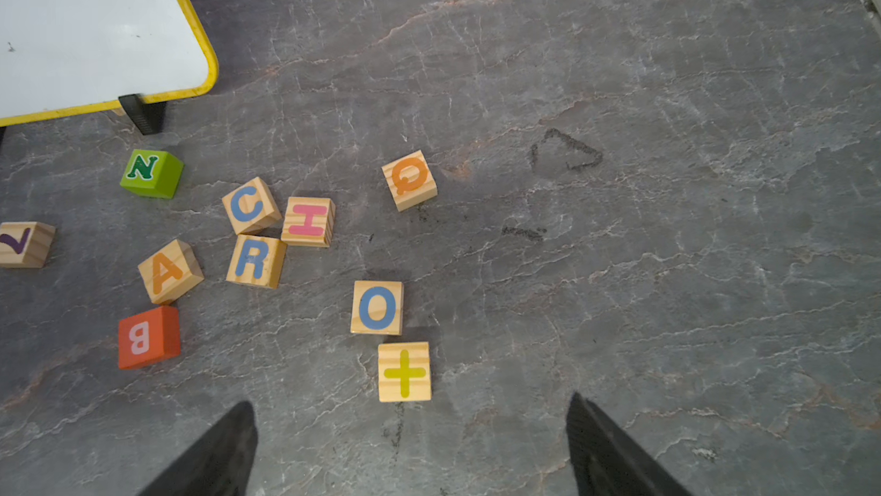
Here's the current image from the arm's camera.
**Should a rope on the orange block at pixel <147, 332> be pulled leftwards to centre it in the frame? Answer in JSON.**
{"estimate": "no"}

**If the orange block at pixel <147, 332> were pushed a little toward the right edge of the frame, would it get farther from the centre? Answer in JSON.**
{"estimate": "no"}

